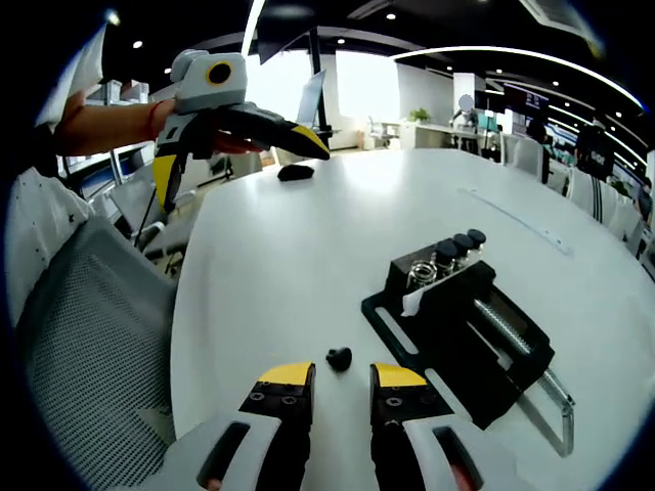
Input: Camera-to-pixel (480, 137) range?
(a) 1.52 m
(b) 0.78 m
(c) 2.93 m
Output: c
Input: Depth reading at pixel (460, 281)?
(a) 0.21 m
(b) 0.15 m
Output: b
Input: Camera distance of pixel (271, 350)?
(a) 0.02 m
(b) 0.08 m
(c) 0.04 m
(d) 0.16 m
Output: d
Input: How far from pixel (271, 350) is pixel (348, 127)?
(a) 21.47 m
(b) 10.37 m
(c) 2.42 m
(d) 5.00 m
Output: d
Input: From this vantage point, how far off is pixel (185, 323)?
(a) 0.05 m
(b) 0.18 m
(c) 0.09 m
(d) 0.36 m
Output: b
